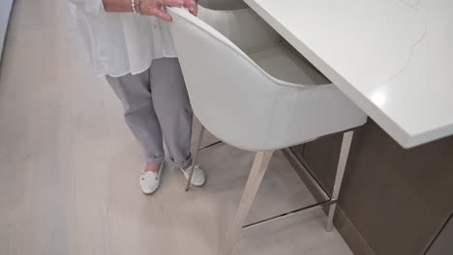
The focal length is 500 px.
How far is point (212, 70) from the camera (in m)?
1.650
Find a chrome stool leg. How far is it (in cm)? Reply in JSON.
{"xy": [339, 176], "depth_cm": 216.9}
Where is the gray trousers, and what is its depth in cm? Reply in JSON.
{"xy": [158, 110], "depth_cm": 233.7}
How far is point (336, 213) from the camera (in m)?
2.406
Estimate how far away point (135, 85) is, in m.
2.218
